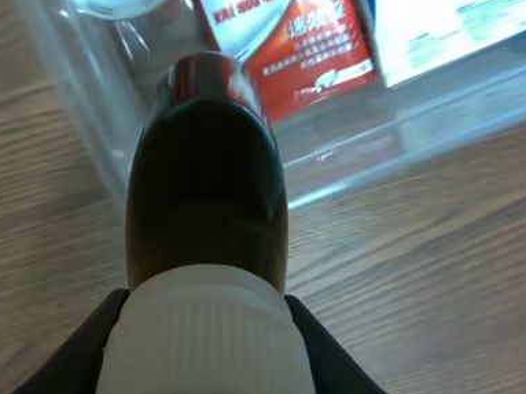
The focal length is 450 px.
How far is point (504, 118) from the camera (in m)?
0.277
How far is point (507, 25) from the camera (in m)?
0.216
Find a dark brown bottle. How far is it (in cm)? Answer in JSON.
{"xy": [205, 194], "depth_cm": 8.9}
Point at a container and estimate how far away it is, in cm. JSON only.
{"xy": [379, 128], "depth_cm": 27.6}
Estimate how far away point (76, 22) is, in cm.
25.1
